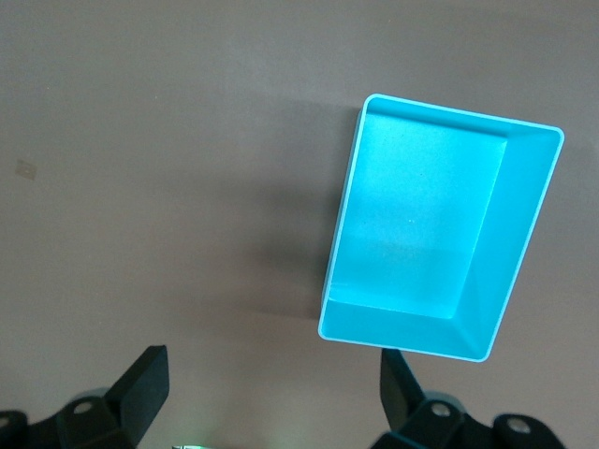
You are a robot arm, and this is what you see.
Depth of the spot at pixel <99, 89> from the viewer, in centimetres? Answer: 50.5 centimetres
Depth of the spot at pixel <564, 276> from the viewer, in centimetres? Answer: 57.3 centimetres
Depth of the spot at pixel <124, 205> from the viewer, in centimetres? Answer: 54.6 centimetres
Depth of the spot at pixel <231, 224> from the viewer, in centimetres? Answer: 55.3 centimetres
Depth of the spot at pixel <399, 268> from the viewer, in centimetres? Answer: 57.2 centimetres
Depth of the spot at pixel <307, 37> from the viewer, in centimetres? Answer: 48.8 centimetres
